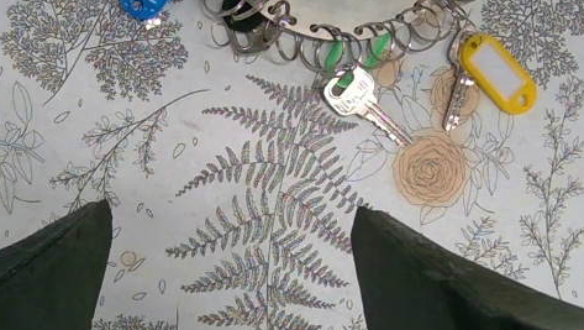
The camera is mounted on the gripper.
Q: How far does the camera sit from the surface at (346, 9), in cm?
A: Somewhere near 27.2 centimeters.
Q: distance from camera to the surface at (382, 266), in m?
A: Looks like 0.125 meters.
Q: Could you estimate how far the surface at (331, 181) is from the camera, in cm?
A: The depth is 27.4 centimeters.
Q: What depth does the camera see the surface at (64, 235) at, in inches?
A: The camera is 4.4 inches from the surface at (64, 235).
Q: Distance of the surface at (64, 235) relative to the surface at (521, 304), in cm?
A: About 8.9 centimeters apart.
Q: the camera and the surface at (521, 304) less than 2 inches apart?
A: No
